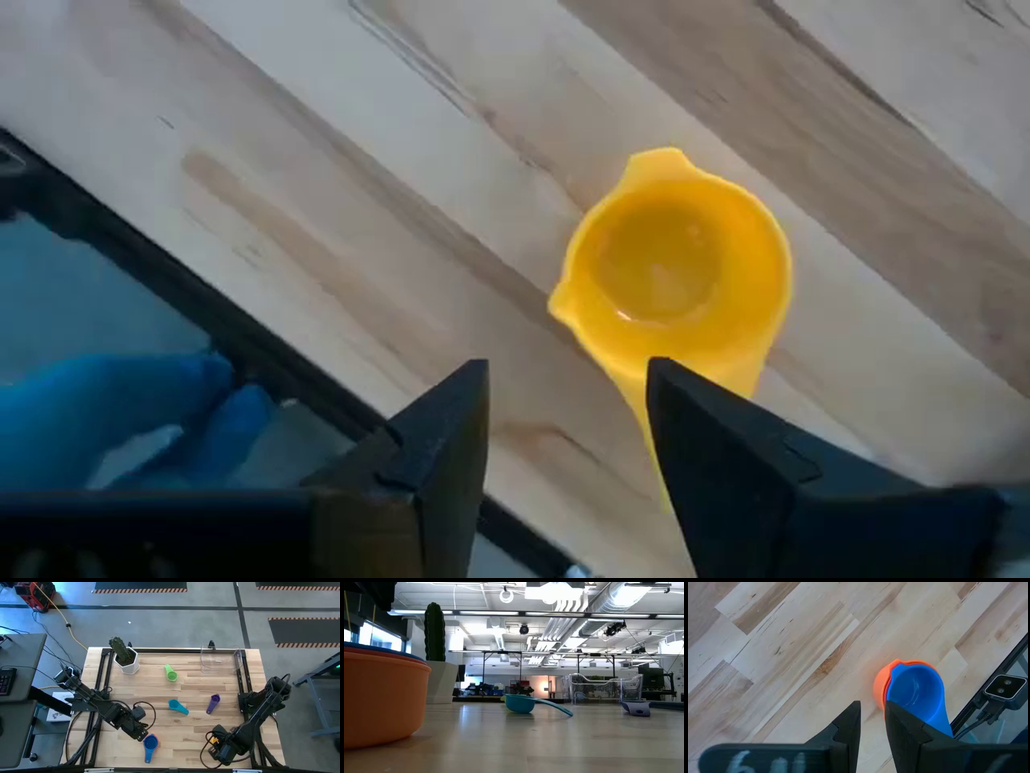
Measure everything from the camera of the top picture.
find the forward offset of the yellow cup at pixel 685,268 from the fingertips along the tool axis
9.7 cm

